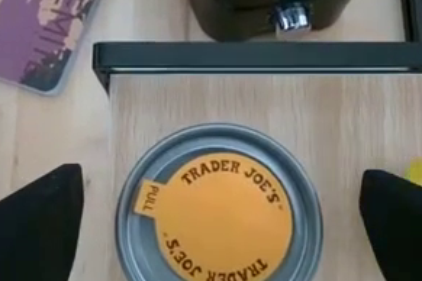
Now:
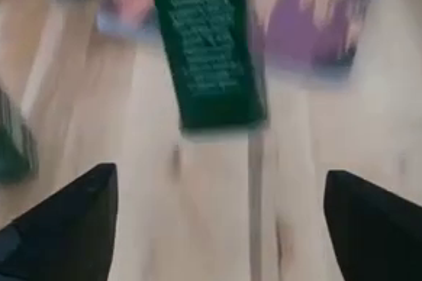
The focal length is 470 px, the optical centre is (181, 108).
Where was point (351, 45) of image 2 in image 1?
[67, 50]
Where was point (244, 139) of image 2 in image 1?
out of view
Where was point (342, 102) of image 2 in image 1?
[50, 113]
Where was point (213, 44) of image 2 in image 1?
moved
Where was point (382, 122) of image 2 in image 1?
[80, 136]
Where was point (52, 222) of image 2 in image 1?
on the gripper
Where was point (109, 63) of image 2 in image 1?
out of view
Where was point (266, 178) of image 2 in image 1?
out of view
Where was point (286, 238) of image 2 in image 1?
out of view
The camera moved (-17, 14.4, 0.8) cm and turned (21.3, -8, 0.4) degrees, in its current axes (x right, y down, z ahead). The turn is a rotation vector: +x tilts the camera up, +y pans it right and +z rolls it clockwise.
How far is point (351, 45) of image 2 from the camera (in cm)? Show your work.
Match in image 1: (67, 50)
Lens distortion: small
With the camera's turn undone = (67, 50) rotated by (-21.3, 8, -0.4) degrees = (134, 228)
Disparity in x = 134 - 351 = -217 px
Pixels from centre = 134 - 181 = -47 px
Depth = (focal length * move right - pixels from centre * move ahead) / disparity = (470 * (-17) - (-47) * 0.8) / (-217) = (-7990 - (-37.6)) / (-217) = -7952.4 / (-217) = 36.6 cm
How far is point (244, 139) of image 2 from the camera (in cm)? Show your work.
Match in image 1: out of view, so can't triangulate
Depth by eye ~ 33.4 cm
